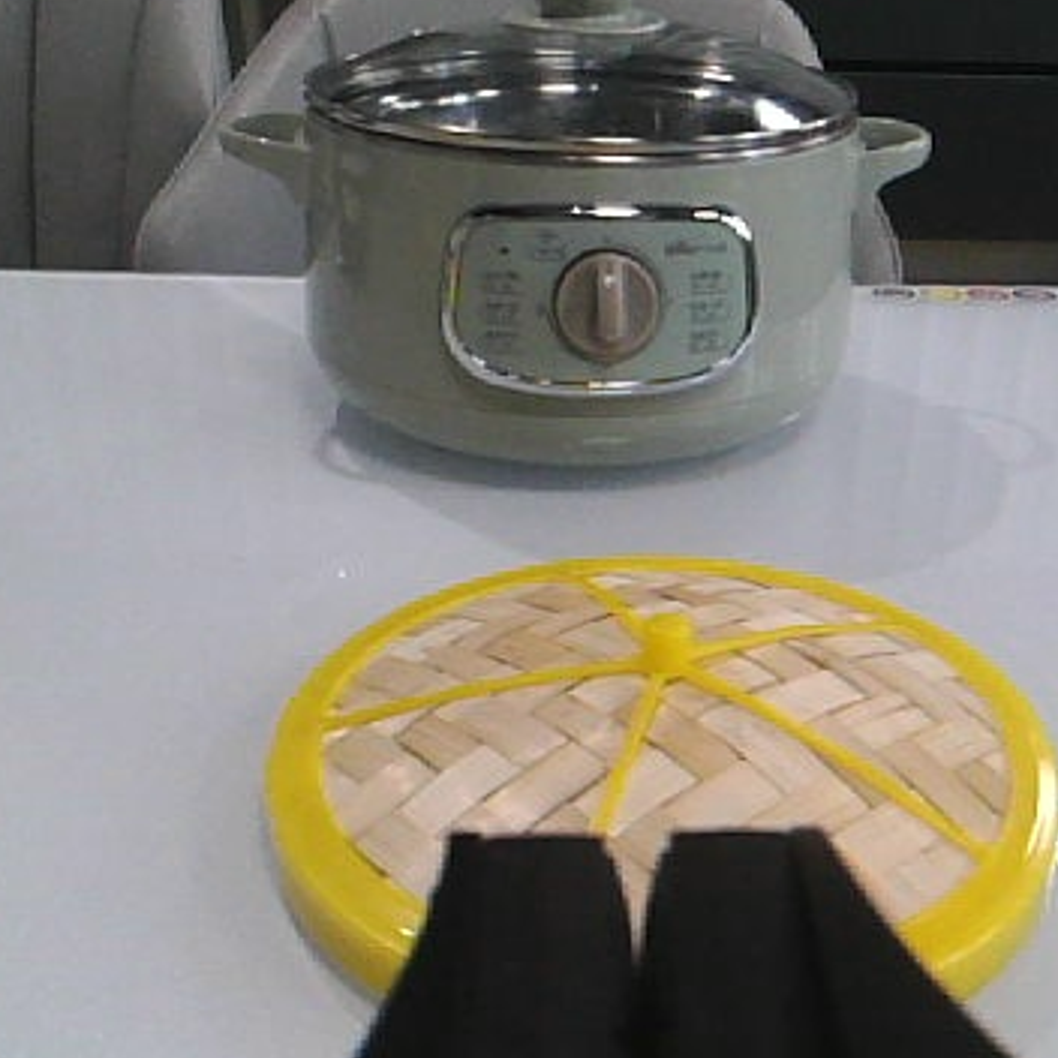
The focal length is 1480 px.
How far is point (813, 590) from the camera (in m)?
0.50
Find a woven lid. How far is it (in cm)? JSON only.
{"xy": [626, 698], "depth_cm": 40.4}
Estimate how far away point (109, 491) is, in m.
0.60
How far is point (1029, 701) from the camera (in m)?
0.48
